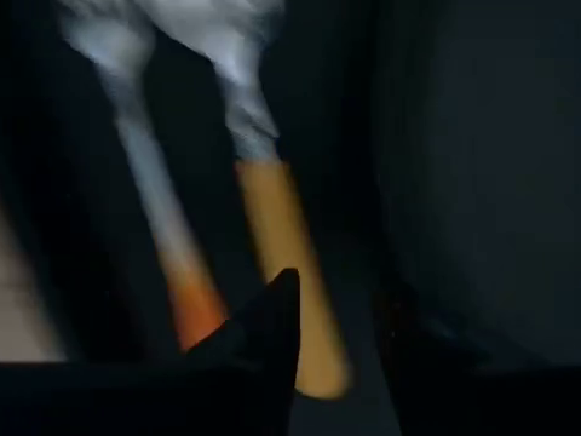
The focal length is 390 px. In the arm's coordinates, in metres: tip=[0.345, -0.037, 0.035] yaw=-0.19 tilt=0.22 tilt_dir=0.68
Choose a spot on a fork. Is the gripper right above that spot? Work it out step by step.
Fork: at (188, 297)
Where the gripper would land: (316, 252)
Gap right in the picture: about -0.050 m
Gap up in the picture: about -0.017 m
Picture right, in the arm's axes = (cos(yaw), sin(yaw)) = (cos(-0.19), sin(-0.19)) = (0.982, -0.189)
Picture up, in the arm's axes = (-sin(yaw), cos(yaw)) = (0.189, 0.982)
Move = gap right * picture right + gap up * picture up = -0.050 * (0.982, -0.189) + (-0.017) * (0.189, 0.982) = (-0.052, -0.007) m
Goal = tip + move = (0.345, -0.037) + (-0.052, -0.007) = (0.293, -0.044) m
Distance to move = sqrt((-0.052)^2 + (-0.007)^2) = 0.052 m
Lined up (within 0.02 m)? 0.052 >= 0.02, so no
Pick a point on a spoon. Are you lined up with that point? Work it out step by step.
Spoon: at (272, 224)
Where the gripper would land: (316, 252)
Gap right in the picture: about -0.016 m
Gap up in the picture: about 0.011 m
Picture right, in the arm's axes = (cos(yaw), sin(yaw)) = (cos(-0.19), sin(-0.19)) = (0.982, -0.189)
Picture up, in the arm's axes = (-sin(yaw), cos(yaw)) = (0.189, 0.982)
Move = gap right * picture right + gap up * picture up = -0.016 * (0.982, -0.189) + 0.011 * (0.189, 0.982) = (-0.014, 0.014) m
Goal = tip + move = (0.345, -0.037) + (-0.014, 0.014) = (0.331, -0.023) m
Distance to move = sqrt((-0.014)^2 + 0.014^2) = 0.01980 m
Lined up (within 0.02 m)? 0.01980 < 0.02, so yes
